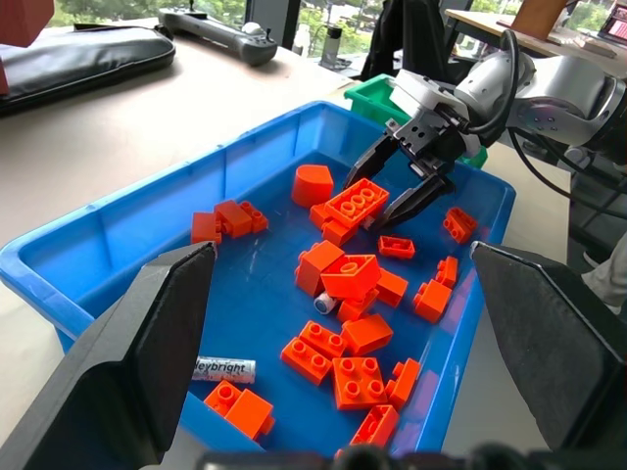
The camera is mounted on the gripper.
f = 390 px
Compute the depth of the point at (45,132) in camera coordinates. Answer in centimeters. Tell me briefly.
The estimated depth of the point at (45,132) from the camera is 37.7 cm.
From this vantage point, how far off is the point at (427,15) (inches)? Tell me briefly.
Seen from the camera, the point at (427,15) lies at a depth of 44.9 in.
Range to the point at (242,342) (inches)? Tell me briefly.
Looking through the camera, the point at (242,342) is about 9.6 in away.
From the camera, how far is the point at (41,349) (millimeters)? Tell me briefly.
From where the picture was taken, the point at (41,349) is about 212 mm away.
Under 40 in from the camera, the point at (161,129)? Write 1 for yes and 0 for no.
1
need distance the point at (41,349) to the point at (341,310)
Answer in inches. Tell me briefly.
distance from the point at (41,349) to the point at (341,310) is roughly 7.1 in
